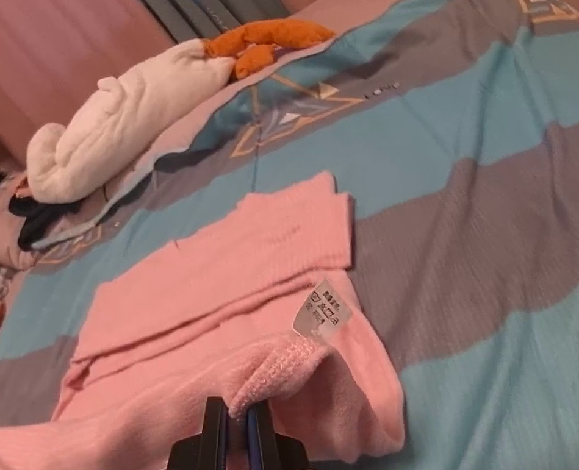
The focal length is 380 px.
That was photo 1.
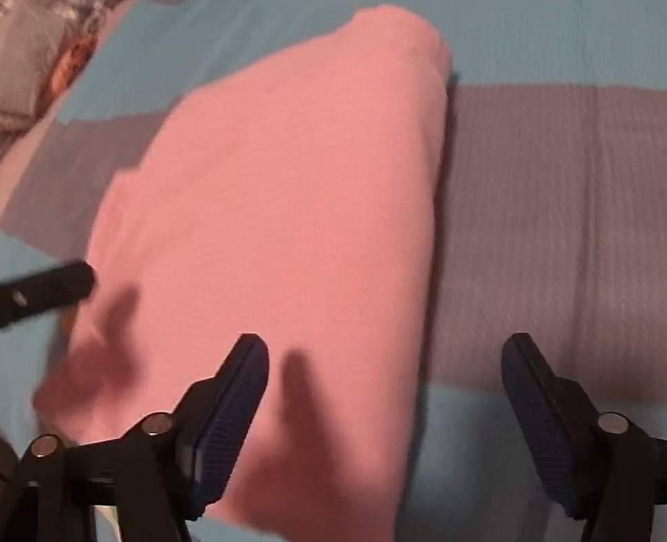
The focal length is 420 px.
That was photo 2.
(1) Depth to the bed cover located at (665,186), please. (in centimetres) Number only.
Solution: 14.0
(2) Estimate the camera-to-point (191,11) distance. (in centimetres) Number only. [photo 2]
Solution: 47.8
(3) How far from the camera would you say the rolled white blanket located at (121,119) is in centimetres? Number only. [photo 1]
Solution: 71.4
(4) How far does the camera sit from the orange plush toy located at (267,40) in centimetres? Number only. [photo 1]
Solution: 80.4
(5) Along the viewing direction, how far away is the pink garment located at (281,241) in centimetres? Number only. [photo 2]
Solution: 16.6
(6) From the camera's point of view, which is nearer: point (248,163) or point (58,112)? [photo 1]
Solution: point (248,163)
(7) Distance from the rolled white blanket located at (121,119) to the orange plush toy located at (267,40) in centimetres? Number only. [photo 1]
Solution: 37.7
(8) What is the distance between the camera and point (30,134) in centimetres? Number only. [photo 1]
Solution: 146.4
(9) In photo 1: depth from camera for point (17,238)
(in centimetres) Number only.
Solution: 84.7
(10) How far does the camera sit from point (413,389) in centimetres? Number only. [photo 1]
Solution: 19.1
